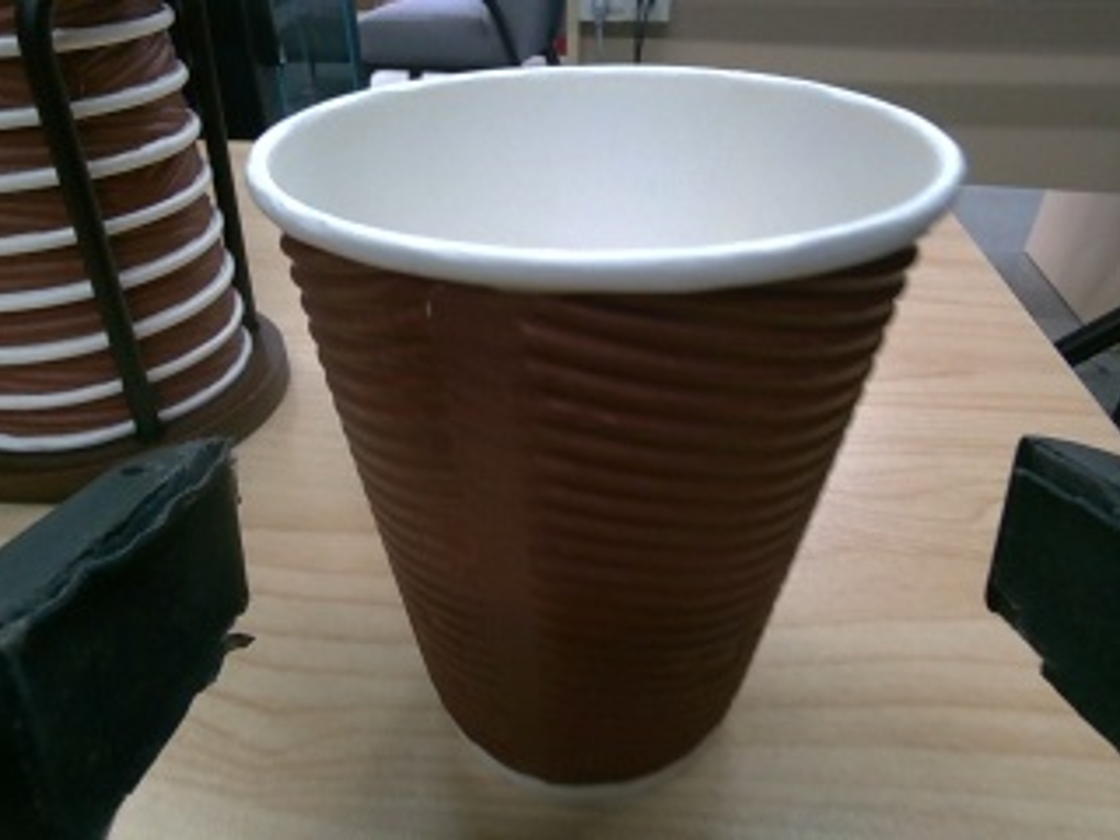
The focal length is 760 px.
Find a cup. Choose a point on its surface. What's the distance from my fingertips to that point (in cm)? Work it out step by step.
Where the fingertips would meet: at (611, 463), depth ≈ 11.2 cm
Cup: at (670, 355), depth ≈ 7.3 cm
Forward = object depth - fingertip depth = 7.3 - 11.2 = -3.9 cm
Right of the fingertips ≈ 0.3 cm
Down from the fingertips ≈ -1.3 cm
Straight-line distance = √(forward² + right² + down²) = √((-3.9)² + 0.3² + (-1.3)²) = 4.1 cm
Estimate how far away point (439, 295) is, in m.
0.073
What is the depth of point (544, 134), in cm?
14.2
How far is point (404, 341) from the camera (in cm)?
8.0
